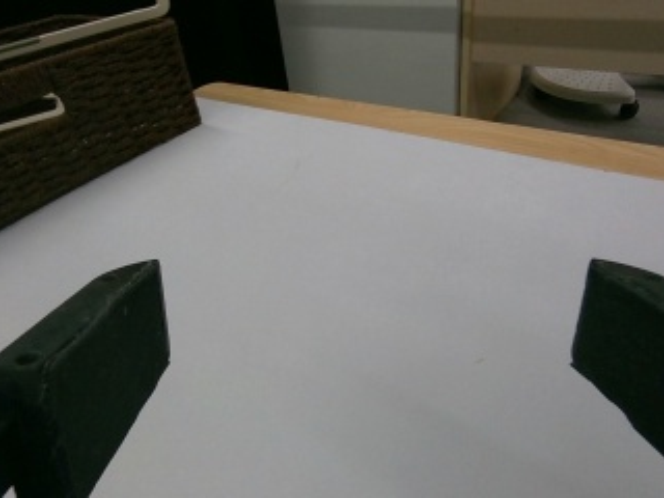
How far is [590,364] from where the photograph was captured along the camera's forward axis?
9.1cm

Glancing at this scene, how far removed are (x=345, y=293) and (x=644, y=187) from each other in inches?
9.36

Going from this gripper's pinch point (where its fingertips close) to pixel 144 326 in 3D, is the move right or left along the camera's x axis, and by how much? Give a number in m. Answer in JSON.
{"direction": "left", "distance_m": 0.043}

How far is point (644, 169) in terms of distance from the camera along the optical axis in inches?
15.15

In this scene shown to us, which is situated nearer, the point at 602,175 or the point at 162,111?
the point at 602,175

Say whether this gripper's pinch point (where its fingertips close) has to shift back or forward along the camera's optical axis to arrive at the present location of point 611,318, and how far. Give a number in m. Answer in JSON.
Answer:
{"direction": "back", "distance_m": 0.028}

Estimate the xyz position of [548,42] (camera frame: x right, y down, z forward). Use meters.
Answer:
(0.616, -0.587, 1.276)

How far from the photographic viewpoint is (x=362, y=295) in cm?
28.9

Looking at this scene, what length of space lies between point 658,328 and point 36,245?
0.443 metres

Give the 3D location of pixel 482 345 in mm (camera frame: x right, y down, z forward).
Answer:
(82, 53, 247)

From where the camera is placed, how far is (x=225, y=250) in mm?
347

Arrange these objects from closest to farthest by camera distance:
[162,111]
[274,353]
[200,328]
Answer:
[274,353] < [200,328] < [162,111]

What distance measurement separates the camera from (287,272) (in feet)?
1.037

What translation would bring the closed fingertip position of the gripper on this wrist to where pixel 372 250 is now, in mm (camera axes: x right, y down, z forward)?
(21, -6, 210)

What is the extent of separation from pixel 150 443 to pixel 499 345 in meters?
0.190

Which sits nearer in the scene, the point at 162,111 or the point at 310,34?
the point at 162,111

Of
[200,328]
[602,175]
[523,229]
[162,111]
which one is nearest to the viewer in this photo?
[200,328]

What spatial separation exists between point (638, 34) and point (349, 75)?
0.856m

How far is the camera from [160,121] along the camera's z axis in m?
0.507

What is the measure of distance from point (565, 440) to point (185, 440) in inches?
7.10

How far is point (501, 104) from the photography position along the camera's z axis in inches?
69.76

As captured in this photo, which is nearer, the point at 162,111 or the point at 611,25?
the point at 162,111

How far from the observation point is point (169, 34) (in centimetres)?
48.1

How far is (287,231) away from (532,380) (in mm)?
202

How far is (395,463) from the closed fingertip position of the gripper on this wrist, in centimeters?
13.1

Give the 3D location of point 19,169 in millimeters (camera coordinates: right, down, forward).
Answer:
(-288, -74, 410)

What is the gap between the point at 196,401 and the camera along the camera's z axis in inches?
9.60
